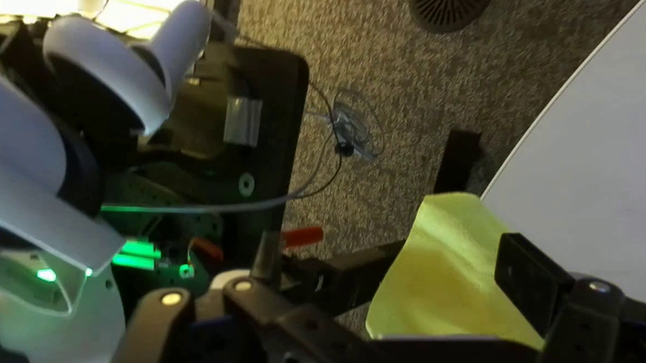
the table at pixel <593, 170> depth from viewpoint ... 26.5 centimetres
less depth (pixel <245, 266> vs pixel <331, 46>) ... Pixel <245, 266>
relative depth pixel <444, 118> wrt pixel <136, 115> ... 80.1 centimetres
